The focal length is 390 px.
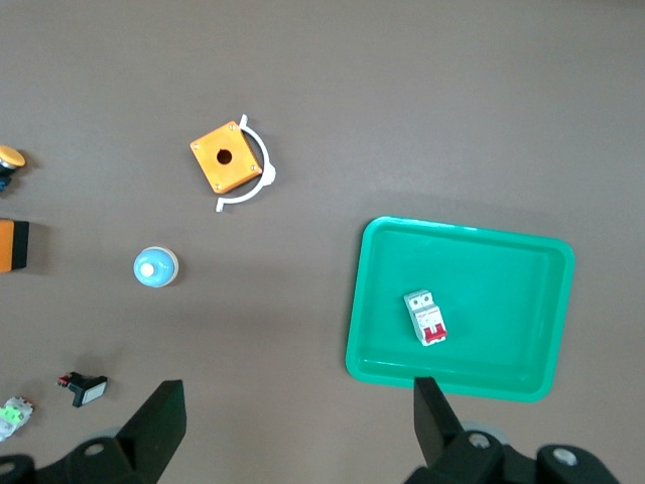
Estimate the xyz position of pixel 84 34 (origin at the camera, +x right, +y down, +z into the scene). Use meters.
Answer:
(-0.367, -0.318, 0.589)

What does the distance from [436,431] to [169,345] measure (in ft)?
1.956

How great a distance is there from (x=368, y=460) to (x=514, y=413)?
10.01 inches

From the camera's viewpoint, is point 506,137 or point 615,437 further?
point 615,437

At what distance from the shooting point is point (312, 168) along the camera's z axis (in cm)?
60.7

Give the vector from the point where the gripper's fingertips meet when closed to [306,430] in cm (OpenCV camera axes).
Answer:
(-1.9, 24.8, 47.8)

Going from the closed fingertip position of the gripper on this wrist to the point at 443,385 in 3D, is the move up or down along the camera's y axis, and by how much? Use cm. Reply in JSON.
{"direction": "down", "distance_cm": 16.3}

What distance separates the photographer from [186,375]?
2.077ft

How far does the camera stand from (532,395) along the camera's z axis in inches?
24.05

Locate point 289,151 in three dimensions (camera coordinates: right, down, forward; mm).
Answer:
(-55, -142, 605)

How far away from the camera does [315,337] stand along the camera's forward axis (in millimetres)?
629

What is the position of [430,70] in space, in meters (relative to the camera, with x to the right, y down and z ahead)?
(0.163, -0.266, 0.595)

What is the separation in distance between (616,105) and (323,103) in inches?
17.96

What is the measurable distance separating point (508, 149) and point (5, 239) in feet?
2.526

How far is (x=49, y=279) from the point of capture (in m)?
0.619

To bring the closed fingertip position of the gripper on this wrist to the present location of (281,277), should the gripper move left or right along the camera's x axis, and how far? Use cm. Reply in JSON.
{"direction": "left", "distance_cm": 5.8}

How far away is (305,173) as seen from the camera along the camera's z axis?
608 millimetres

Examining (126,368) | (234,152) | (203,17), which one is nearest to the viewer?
(234,152)

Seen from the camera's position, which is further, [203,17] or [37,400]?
[37,400]

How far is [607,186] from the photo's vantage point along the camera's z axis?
0.611 meters

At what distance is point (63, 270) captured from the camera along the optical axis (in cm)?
61.8

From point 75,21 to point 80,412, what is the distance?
0.619 m

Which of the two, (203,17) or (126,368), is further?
(126,368)

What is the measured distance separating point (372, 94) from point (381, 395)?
481 millimetres

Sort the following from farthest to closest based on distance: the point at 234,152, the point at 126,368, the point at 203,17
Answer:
the point at 126,368, the point at 203,17, the point at 234,152

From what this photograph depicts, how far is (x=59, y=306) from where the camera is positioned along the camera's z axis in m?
0.622

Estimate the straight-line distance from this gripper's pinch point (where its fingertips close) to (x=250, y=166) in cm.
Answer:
43.0
